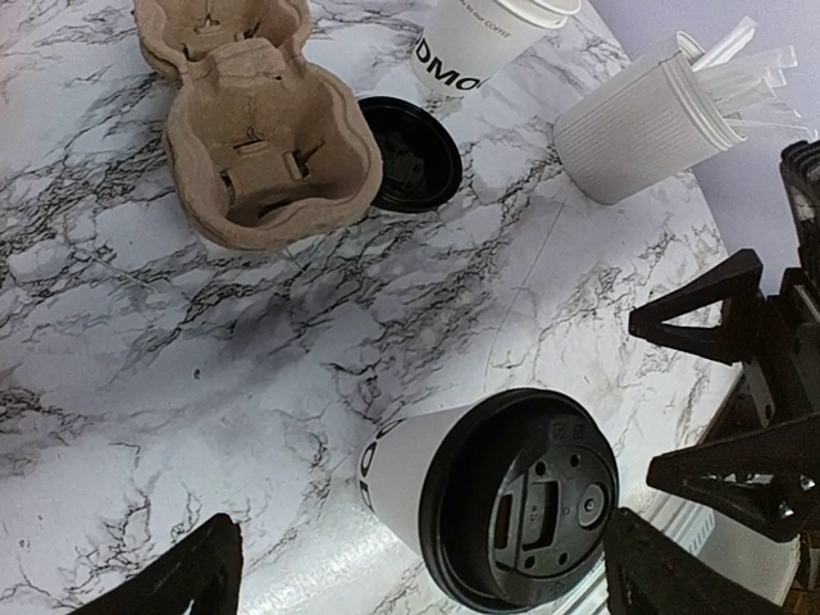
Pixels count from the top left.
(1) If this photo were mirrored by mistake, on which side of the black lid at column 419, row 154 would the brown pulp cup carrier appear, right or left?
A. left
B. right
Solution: B
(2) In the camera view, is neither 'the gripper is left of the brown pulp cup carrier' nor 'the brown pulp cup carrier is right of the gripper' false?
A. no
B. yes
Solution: A
